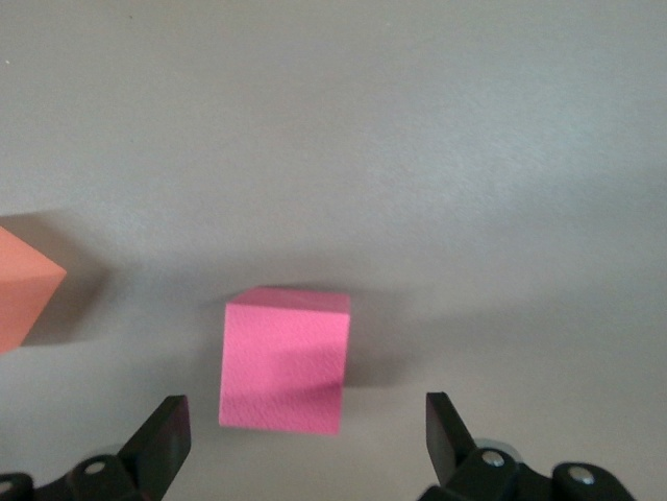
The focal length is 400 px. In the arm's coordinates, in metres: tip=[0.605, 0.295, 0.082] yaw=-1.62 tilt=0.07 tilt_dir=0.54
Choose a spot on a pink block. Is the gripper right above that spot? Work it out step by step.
Pink block: at (286, 334)
Going straight down, the gripper lands at: (314, 375)
Offset right in the image ≈ -0.014 m
Offset up in the image ≈ 0.020 m
Image right, in the arm's axes = (cos(yaw), sin(yaw)) = (cos(-1.62), sin(-1.62)) = (-0.049, -0.999)
Image up, in the arm's axes = (-sin(yaw), cos(yaw)) = (0.999, -0.049)
Move = offset right × image right + offset up × image up = -0.014 × (-0.049, -0.999) + 0.020 × (0.999, -0.049) = (0.021, 0.013) m
New position = tip + move = (0.605, 0.295) + (0.021, 0.013) = (0.626, 0.308) m
Length of the move = √(0.021² + 0.013²) = 0.025 m
Lined up (within 0.02 m)? 0.025 ≥ 0.02, so no
